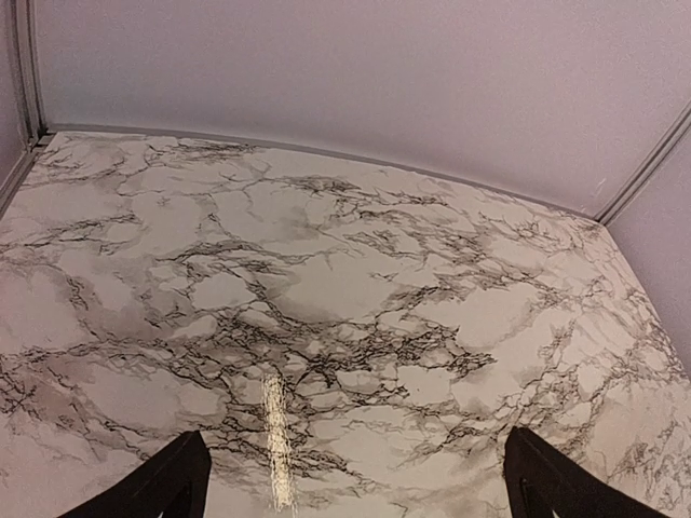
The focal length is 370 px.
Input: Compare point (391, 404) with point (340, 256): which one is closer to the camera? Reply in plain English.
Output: Point (391, 404) is in front.
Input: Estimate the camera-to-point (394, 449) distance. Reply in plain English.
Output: Somewhere near 27.6 centimetres.
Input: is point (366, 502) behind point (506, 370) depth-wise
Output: nope
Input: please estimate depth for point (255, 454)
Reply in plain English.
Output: Somewhere near 23.9 centimetres.
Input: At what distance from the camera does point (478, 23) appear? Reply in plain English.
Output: It's roughly 41.1 centimetres from the lens.
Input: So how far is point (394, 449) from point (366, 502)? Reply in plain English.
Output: Looks like 5.2 centimetres.
